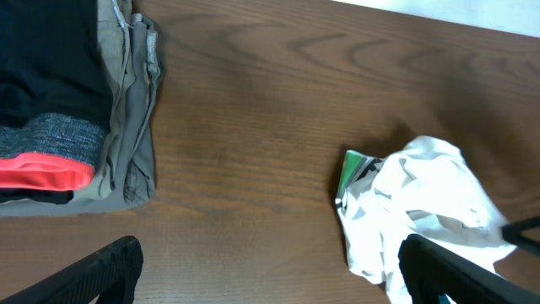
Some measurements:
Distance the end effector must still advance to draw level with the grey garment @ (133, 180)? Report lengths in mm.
The axial distance from the jaws to the grey garment @ (133, 180) is 188 millimeters.
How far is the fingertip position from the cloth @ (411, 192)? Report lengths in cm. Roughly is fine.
Measured from the fingertips, the cloth @ (411, 192) is 30 centimeters away.
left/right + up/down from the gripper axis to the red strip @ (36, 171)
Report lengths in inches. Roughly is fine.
To center the red strip @ (36, 171) on the tool axis, the gripper moves 8 inches to the left and 2 inches down.
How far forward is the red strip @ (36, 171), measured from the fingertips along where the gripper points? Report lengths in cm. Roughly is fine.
The approach depth from the fingertips to the red strip @ (36, 171) is about 13 centimeters.
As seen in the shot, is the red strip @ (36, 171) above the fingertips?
Yes.
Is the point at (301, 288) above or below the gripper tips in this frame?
The point at (301, 288) appears below the gripper tips in the frame.
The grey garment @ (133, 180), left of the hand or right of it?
Compared with the jaws, the grey garment @ (133, 180) is off to the left.
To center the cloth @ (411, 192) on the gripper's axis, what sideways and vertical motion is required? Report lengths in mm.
The alignment correction needed for the cloth @ (411, 192) in gripper coordinates is 171 millimeters to the right and 120 millimeters down.
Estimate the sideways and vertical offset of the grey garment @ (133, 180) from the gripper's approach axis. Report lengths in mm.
The alignment correction needed for the grey garment @ (133, 180) in the gripper's own frame is 154 millimeters to the left and 90 millimeters down.
